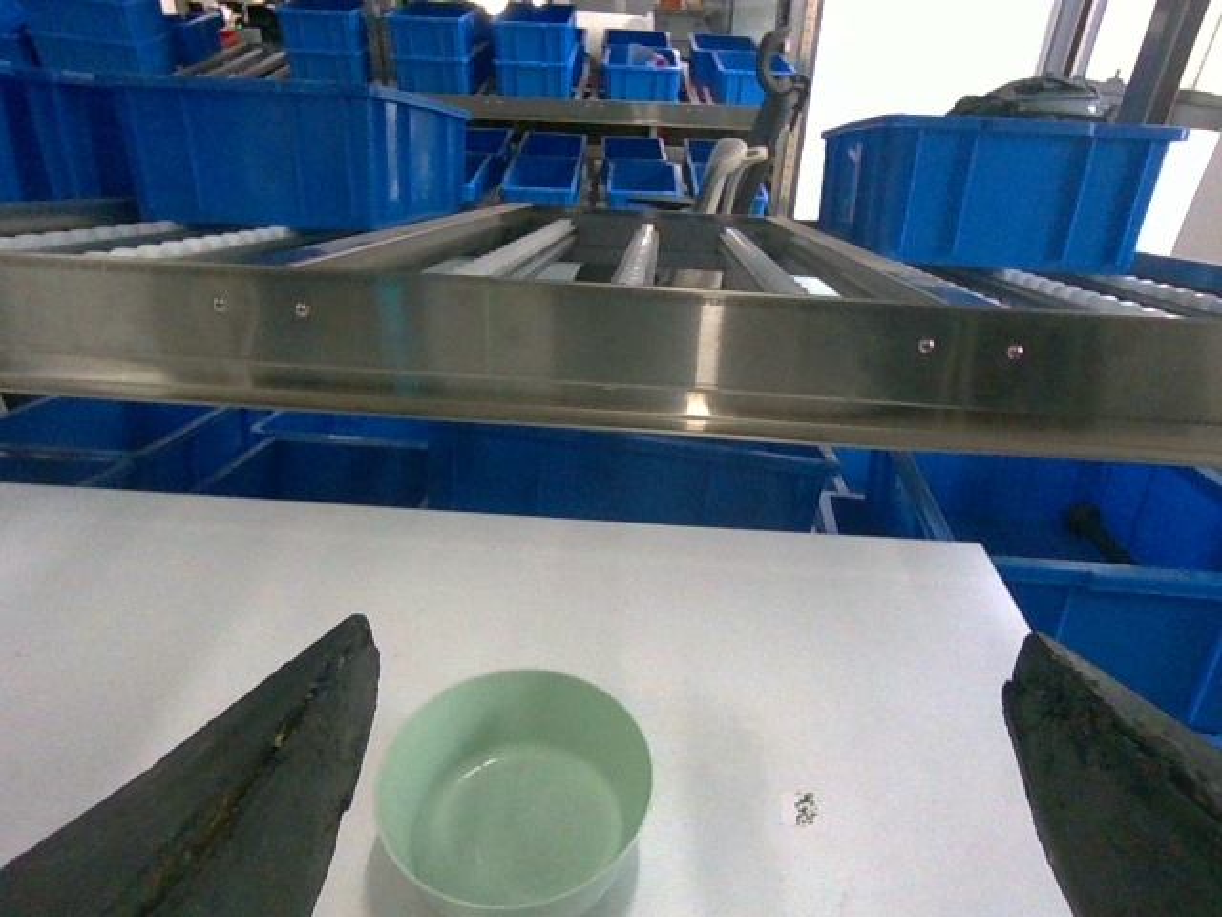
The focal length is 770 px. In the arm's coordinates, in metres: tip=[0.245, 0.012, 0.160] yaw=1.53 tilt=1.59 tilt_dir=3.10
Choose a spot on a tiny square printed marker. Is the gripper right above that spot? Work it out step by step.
Tiny square printed marker: pixel (802, 809)
Spot straight below the gripper: below the image
Offset right in the image ≈ 0.083 m
Offset up in the image ≈ 0.177 m
Image right, in the arm's axes = (cos(yaw), sin(yaw)) = (cos(1.53), sin(1.53)) = (0.041, 0.999)
Image up, in the arm's axes = (-sin(yaw), cos(yaw)) = (-0.999, 0.041)
Move = offset right × image right + offset up × image up = 0.083 × (0.041, 0.999) + 0.177 × (-0.999, 0.041) = (-0.173, 0.090) m
Goal = tip + move = (0.245, 0.012) + (-0.173, 0.090) = (0.072, 0.102) m
Length of the move = √((-0.173)² + 0.090²) = 0.195 m
Lined up (within 0.02 m)? 0.195 ≥ 0.02, so no
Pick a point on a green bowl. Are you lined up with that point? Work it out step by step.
Green bowl: pixel (512, 784)
Spot straight below the gripper: below the image
Offset right in the image ≈ -0.062 m
Offset up in the image ≈ 0.182 m
Image right, in the arm's axes = (cos(yaw), sin(yaw)) = (cos(1.53), sin(1.53)) = (0.041, 0.999)
Image up, in the arm's axes = (-sin(yaw), cos(yaw)) = (-0.999, 0.041)
Move = offset right × image right + offset up × image up = -0.062 × (0.041, 0.999) + 0.182 × (-0.999, 0.041) = (-0.184, -0.054) m
Goal = tip + move = (0.245, 0.012) + (-0.184, -0.054) = (0.061, -0.042) m
Length of the move = √((-0.184)² + (-0.054)²) = 0.192 m
Lined up (within 0.02 m)? 0.192 ≥ 0.02, so no
